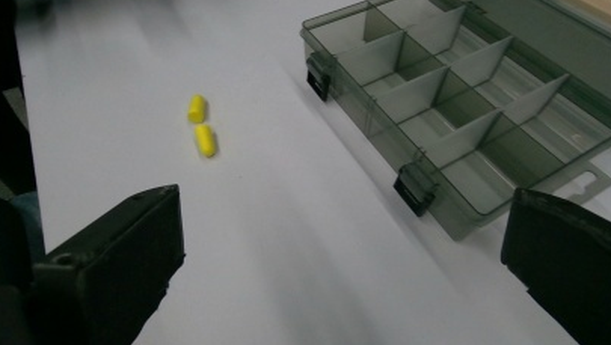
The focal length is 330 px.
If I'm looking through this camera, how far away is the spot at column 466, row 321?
The distance from the camera to the spot at column 466, row 321 is 0.176 metres.
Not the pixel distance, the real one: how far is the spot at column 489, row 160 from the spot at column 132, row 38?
The spot at column 132, row 38 lies at a distance from the spot at column 489, row 160 of about 0.350 metres.
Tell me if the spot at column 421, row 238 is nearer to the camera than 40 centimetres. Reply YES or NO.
YES
